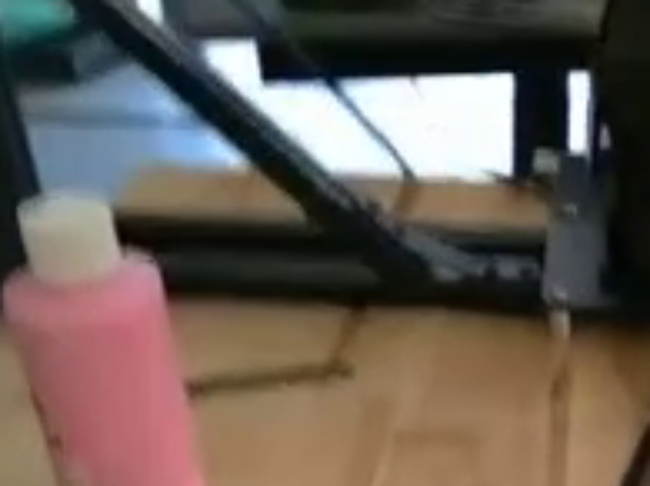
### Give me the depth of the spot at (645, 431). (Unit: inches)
19.9 in

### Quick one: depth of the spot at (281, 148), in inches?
23.8 in

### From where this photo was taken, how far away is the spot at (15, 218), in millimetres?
660 mm

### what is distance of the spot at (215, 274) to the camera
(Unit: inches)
25.8 in

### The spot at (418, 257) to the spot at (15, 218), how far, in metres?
0.219 m

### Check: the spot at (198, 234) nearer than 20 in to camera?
No

